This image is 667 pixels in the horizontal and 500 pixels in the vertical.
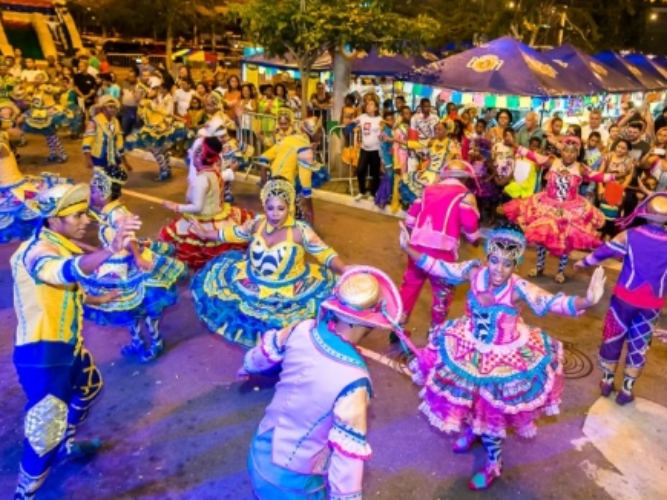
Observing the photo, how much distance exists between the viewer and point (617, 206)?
7.98m

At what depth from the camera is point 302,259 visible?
5189mm

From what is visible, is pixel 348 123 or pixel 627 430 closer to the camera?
pixel 627 430

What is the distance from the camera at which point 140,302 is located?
536 cm

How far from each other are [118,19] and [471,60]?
3363cm

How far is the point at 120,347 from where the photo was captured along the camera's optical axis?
20.3 ft

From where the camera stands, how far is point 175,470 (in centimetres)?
448

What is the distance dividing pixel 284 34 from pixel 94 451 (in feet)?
27.1

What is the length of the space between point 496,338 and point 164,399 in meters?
3.15

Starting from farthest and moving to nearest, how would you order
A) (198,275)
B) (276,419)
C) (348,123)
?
(348,123) > (198,275) > (276,419)

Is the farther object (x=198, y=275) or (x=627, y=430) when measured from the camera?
(x=198, y=275)

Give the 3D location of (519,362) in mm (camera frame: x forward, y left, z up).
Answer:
(3783, -1347, -791)

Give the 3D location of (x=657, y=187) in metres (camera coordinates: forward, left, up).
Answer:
(8.38, -5.47, 1.05)

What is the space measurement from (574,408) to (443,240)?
79.6 inches

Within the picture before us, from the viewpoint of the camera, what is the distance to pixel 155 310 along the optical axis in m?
5.66

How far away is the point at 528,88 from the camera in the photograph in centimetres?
1197

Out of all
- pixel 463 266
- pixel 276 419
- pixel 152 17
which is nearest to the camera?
pixel 276 419

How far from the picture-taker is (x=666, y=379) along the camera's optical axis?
5428 millimetres

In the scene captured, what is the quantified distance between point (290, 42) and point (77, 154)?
7.15 metres

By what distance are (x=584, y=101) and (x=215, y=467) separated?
14823 mm

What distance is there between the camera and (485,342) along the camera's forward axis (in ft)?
12.8

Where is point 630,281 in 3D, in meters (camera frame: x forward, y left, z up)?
(4.49, -2.64, -0.27)

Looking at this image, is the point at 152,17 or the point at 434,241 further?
the point at 152,17
